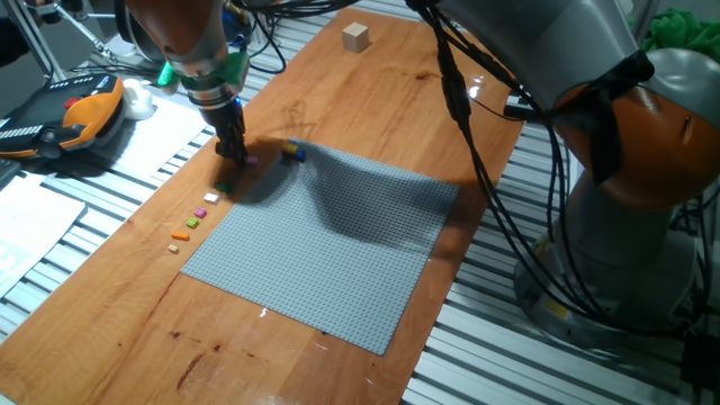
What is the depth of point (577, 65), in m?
0.503
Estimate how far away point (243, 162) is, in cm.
104.4
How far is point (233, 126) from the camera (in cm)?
96.8
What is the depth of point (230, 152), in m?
0.963
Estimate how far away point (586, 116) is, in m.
0.510
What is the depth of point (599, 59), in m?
0.493
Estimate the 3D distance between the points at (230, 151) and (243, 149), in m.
0.103
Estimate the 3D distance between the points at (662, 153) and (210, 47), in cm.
63.6
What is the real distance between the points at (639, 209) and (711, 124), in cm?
10.0
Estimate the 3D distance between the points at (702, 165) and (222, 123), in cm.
73.3
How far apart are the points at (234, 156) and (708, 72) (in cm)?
75.3
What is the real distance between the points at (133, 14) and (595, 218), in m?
0.697
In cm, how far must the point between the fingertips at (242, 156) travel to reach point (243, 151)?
1.4
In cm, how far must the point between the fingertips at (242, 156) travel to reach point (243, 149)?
1.6
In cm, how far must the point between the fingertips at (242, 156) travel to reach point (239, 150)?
5.5
